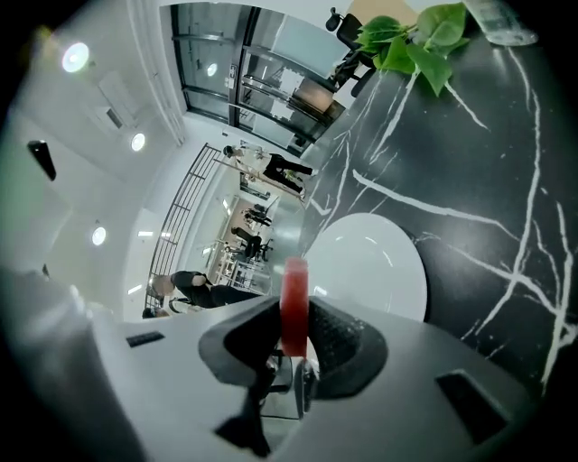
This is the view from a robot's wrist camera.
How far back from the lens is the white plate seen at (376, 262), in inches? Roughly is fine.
4
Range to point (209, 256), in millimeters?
4149
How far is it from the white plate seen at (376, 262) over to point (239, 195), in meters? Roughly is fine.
5.05
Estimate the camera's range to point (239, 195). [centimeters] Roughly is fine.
459
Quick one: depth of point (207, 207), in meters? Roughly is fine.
4.13
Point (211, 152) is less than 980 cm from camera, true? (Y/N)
Y
